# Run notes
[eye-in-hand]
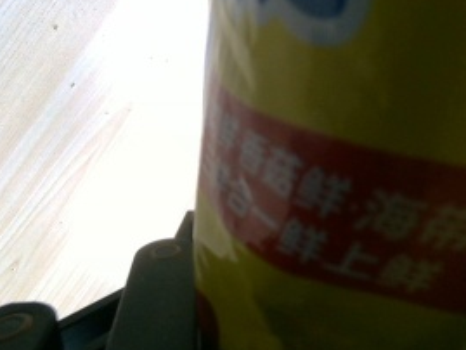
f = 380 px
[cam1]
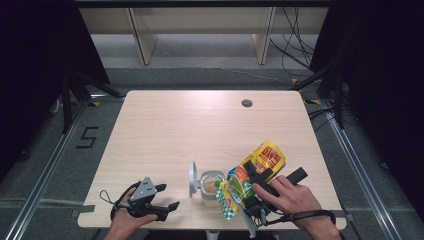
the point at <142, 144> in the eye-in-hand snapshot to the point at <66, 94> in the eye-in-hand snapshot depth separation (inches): 3.6
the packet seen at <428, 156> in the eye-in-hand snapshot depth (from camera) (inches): 1.8
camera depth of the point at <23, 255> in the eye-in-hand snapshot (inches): 12.2
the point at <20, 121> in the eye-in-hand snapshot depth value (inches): 8.9
